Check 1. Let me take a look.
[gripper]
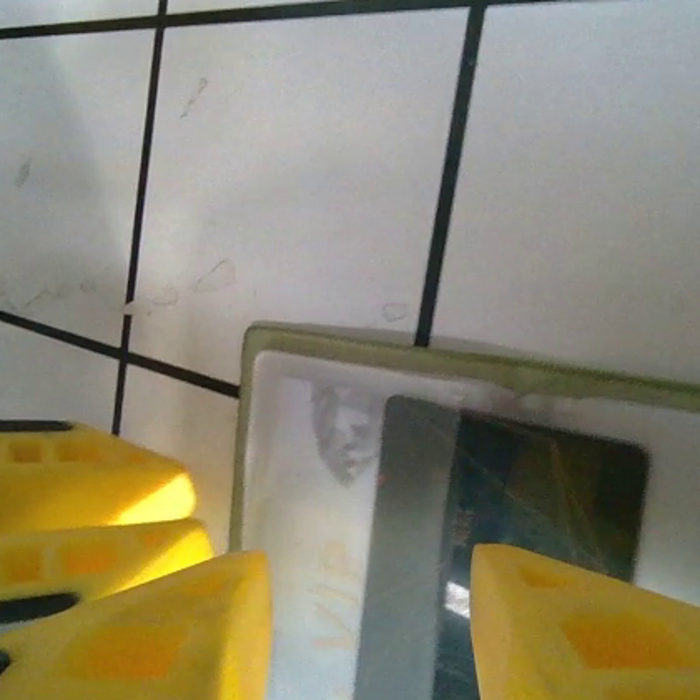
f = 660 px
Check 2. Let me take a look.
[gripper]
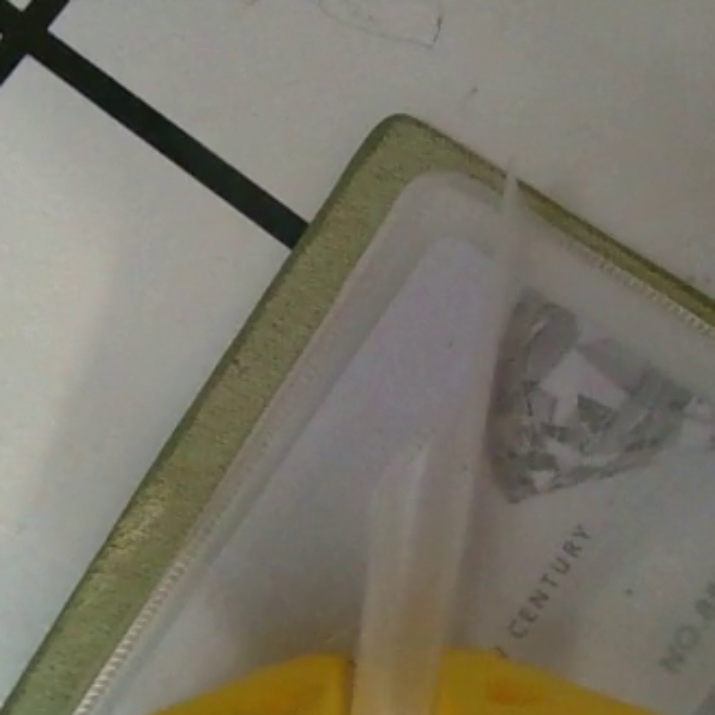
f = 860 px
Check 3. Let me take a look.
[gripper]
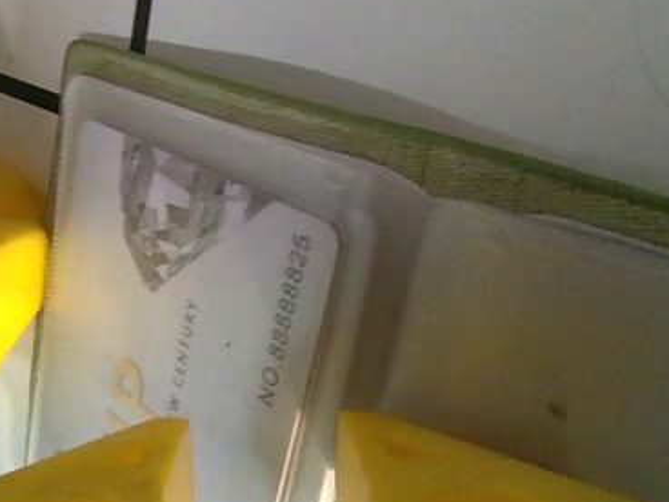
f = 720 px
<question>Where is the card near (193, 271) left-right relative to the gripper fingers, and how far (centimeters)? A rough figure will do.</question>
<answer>Left 1 centimetre</answer>
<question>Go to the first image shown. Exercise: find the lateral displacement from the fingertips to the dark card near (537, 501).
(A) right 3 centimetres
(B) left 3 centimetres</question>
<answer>A</answer>
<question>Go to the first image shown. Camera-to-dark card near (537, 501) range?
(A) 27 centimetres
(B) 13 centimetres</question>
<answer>B</answer>
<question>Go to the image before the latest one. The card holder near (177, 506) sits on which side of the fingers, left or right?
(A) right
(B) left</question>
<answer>B</answer>
